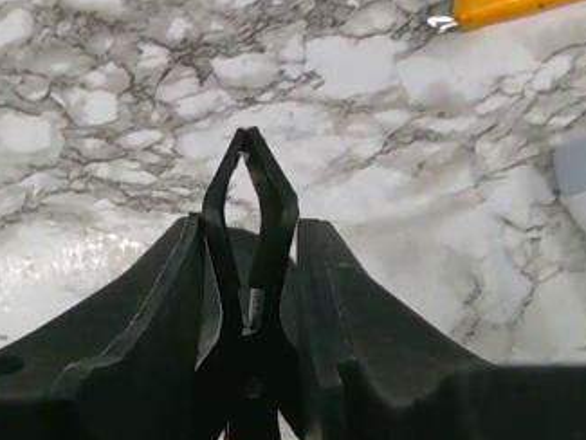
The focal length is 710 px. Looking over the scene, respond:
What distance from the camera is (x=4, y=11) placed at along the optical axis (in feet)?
1.350

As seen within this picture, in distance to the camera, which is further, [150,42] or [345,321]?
[150,42]

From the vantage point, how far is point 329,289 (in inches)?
4.06

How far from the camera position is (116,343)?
0.276 feet

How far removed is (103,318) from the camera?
9.3 cm

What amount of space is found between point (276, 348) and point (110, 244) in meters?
0.289

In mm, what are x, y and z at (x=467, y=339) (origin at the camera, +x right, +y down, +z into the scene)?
(105, 71, 433)

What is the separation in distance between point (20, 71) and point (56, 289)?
0.427 feet

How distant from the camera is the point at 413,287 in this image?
1.414 ft

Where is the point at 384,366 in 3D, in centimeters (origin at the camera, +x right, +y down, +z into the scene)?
(1.0, 1.5, 7.6)

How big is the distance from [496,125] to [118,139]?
0.236 metres

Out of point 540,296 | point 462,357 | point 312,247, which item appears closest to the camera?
point 462,357

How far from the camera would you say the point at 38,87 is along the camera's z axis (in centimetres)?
41.1

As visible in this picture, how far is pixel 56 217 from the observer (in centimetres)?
40.6

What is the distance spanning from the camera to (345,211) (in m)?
0.429

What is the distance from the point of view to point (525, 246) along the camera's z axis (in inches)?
17.43

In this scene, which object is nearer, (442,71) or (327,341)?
(327,341)

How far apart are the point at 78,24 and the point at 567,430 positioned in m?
0.429

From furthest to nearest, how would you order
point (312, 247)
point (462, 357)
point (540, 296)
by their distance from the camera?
point (540, 296) → point (312, 247) → point (462, 357)

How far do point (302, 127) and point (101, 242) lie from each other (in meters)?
0.137

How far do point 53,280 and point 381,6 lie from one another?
261mm

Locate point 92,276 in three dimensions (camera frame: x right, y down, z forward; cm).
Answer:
(-11.4, 3.2, 40.6)

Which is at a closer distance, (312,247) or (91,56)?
(312,247)
